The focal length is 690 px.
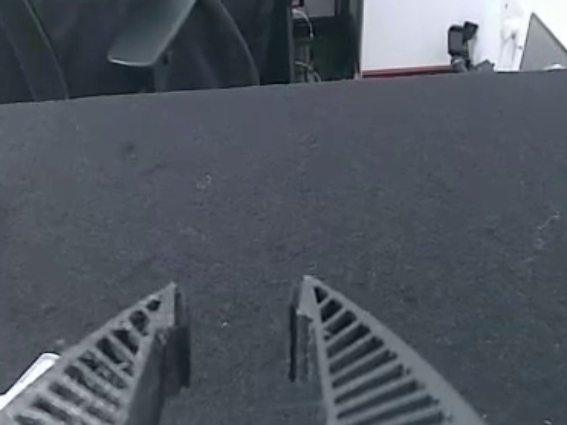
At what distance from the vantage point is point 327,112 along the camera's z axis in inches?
15.89

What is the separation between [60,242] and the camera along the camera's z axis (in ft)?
1.079

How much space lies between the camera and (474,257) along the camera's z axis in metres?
0.311

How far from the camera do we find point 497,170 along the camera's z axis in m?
0.357

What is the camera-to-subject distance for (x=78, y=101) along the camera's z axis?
1.394ft

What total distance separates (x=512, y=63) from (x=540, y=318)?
1.022 meters

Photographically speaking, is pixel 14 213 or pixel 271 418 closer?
pixel 271 418

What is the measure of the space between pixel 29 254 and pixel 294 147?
5.84 inches

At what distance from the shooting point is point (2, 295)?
304mm

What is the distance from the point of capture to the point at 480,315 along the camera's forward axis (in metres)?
0.288

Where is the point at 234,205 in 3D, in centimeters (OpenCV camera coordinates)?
(-2.4, -0.3, 34.4)

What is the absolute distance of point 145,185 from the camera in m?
0.359

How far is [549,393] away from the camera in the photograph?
0.852 feet

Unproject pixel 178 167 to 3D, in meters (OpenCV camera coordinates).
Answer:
(-0.057, -0.024, 0.370)

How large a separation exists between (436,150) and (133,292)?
175 mm

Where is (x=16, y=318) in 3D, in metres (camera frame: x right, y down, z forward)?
(-0.115, 0.046, 0.294)

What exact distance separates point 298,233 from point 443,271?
0.067 meters

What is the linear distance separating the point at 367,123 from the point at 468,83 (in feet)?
0.238

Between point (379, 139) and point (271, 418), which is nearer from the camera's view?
point (271, 418)

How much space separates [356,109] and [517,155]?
92 mm
